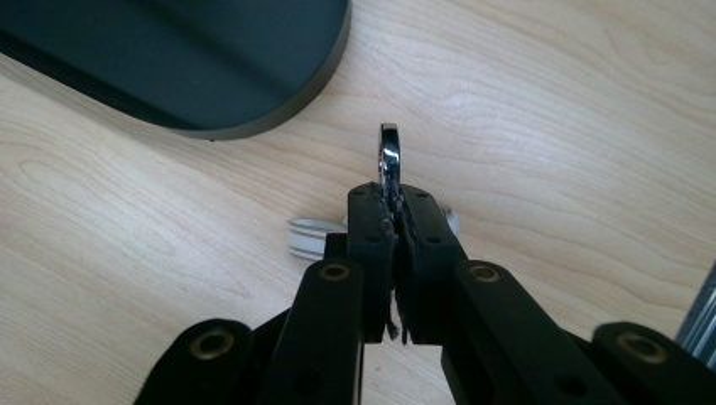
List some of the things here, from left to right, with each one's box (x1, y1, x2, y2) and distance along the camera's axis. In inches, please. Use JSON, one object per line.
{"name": "black tray", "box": [0, 0, 351, 140], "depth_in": 8.2}
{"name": "silver fork", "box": [289, 206, 459, 262], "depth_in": 8.3}

